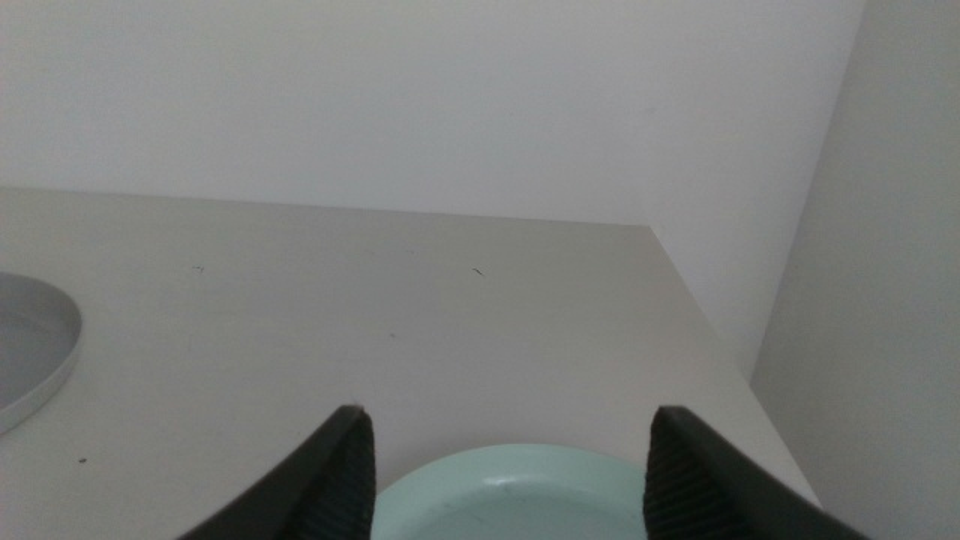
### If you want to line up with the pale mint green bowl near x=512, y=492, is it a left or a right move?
right

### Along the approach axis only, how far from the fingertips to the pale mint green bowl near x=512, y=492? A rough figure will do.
about 0.17 m

